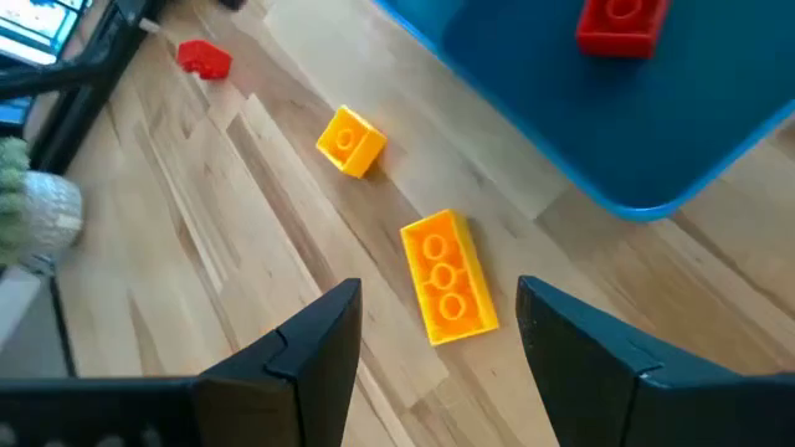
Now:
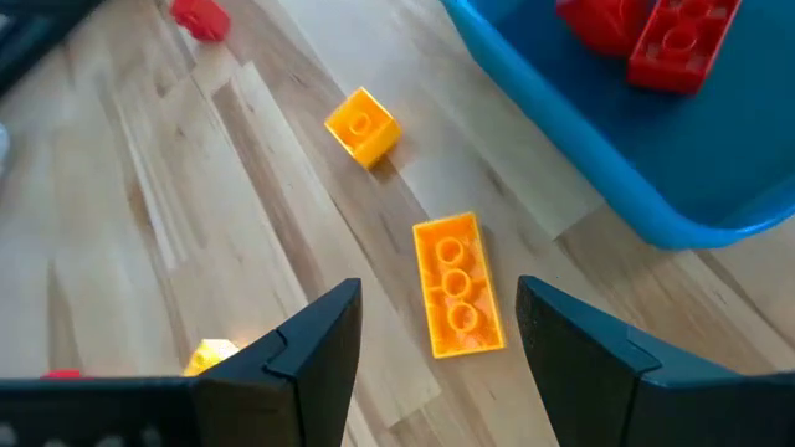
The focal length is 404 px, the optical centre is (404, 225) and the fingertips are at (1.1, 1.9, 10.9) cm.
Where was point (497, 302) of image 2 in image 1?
[485, 289]
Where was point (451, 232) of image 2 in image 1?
[434, 230]
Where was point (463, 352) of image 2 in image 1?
[456, 337]
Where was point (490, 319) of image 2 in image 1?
[477, 306]
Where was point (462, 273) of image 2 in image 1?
[447, 266]
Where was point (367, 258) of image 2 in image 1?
[372, 261]
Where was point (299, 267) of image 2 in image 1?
[318, 275]
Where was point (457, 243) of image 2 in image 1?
[441, 239]
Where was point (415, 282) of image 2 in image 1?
[409, 278]
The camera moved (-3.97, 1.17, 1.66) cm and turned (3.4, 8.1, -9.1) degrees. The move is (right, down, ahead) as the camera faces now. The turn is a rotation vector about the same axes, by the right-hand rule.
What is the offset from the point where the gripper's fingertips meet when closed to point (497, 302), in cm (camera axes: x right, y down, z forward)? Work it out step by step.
In image 1: (485, 289)
Lens distortion: small
Without the rotation = (485, 289) rotated by (-3.4, -8.1, 9.1) degrees = (415, 320)
Shift in x = 415 − 497 = -82 px
Pixels from centre = 415 − 404 = 11 px
Depth = (focal length × move right − pixels from centre × move ahead) ÷ shift = (404 × (-3.97) − 11 × 1.66) ÷ (-82) = (-1603.88 − 18.26) ÷ (-82) = -1622.14 ÷ (-82) = 19.8 cm
Right of the camera = (x − centre x) × depth ÷ focal length = (497 − 404) × 19.8 ÷ 404 = 4.6 cm
Down from the camera = (y − centre y) × depth ÷ focal length = (302 − 225) × 19.8 ÷ 404 = 3.8 cm
From the fingertips = (right, down, depth) − fingertips = (4.6, 3.8, 19.8) − (1.1, 1.9, 10.9) = (3.5, 1.9, 8.9) cm
Between the fingers? no
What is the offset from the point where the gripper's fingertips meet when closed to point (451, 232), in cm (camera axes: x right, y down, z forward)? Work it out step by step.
In image 1: (434, 230)
Lens distortion: small
Without the rotation = (434, 230) rotated by (-3.4, -8.1, 9.1) degrees = (374, 254)
Shift in x = 374 − 451 = -77 px
Pixels from centre = 374 − 404 = -30 px
Depth = (focal length × move right − pixels from centre × move ahead) ÷ shift = (404 × (-3.97) − (-30) × 1.66) ÷ (-77) = (-1603.88 − (-49.8)) ÷ (-77) = -1554.08 ÷ (-77) = 20.2 cm
Right of the camera = (x − centre x) × depth ÷ focal length = (451 − 404) × 20.2 ÷ 404 = 2.4 cm
Down from the camera = (y − centre y) × depth ÷ focal length = (232 − 225) × 20.2 ÷ 404 = 0.4 cm
From the fingertips = (right, down, depth) − fingertips = (2.4, 0.4, 20.2) − (1.1, 1.9, 10.9) = (1.3, -1.5, 9.3) cm
Between the fingers? no
